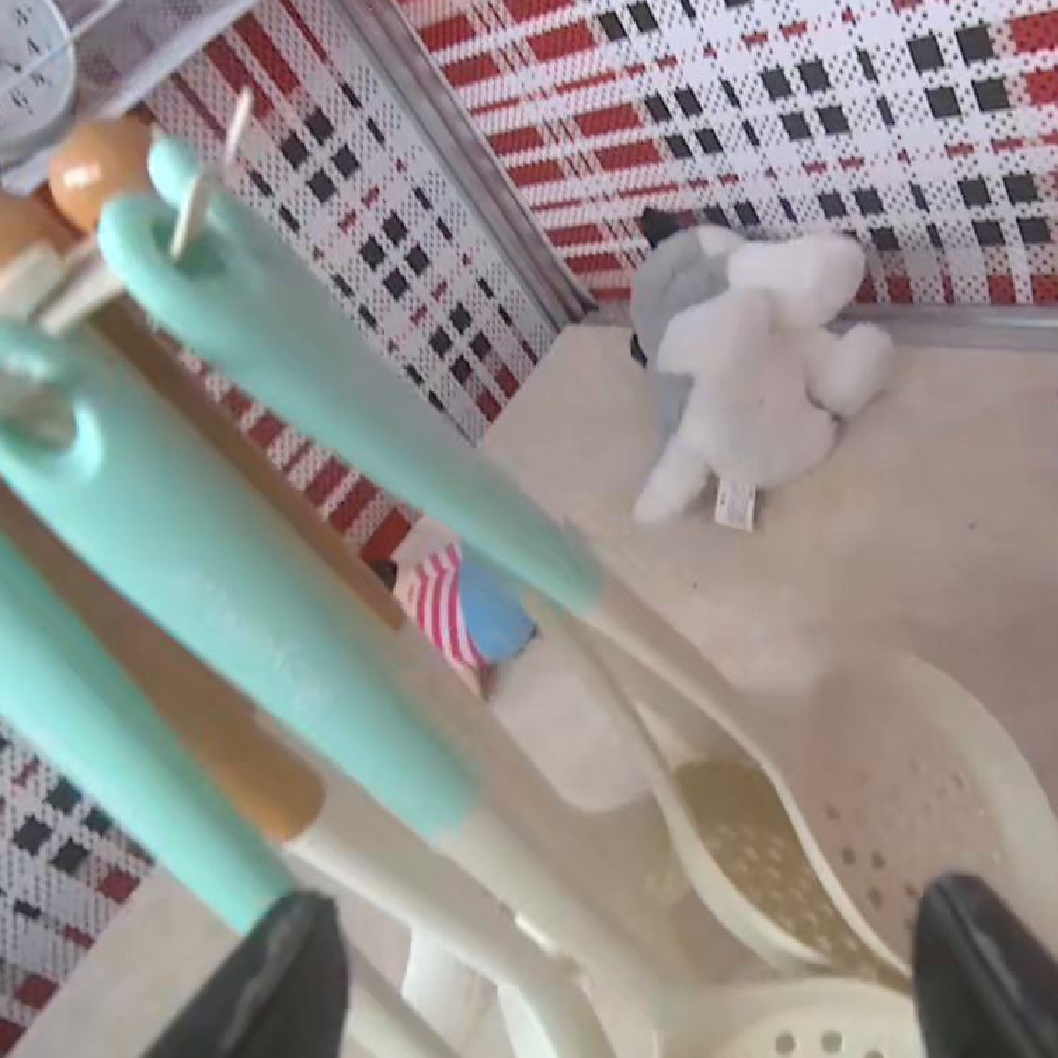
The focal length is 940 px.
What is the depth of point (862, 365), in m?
0.613
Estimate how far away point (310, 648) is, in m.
0.152
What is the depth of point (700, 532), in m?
0.641
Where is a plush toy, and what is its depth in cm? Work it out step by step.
Location: (735, 305)
Edge pixels: (650, 366), (890, 364)
Span in the image = √((890 - 650)² + (366 - 364)²) = 240 px
True span ≈ 15.8 cm
Depth = focal length · true span / span in the image = 940 · 15.8 / 240 = 61.9 cm
